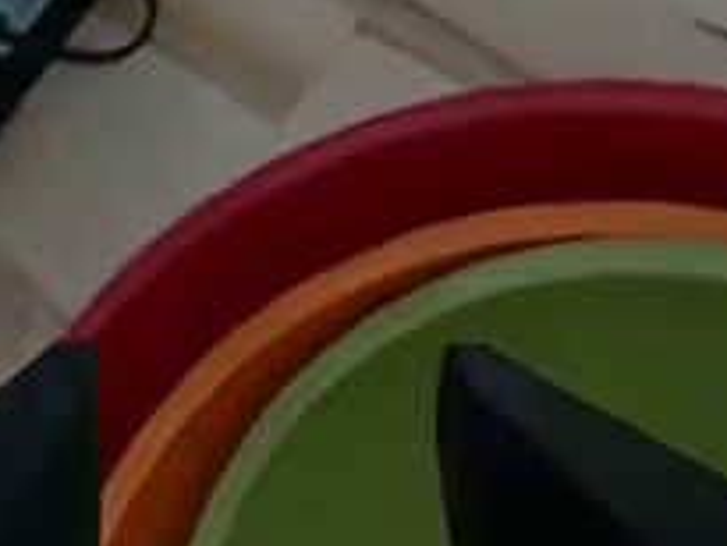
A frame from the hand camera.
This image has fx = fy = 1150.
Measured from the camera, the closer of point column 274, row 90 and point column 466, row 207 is point column 466, row 207.
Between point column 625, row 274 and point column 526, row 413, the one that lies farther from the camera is point column 625, row 274.
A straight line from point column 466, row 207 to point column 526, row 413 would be eighteen centimetres long.
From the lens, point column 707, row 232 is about twenty-three centimetres away.
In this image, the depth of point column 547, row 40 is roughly thirty-five centimetres.
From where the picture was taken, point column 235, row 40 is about thirty-nine centimetres away.
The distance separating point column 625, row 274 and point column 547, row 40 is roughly fourteen centimetres.
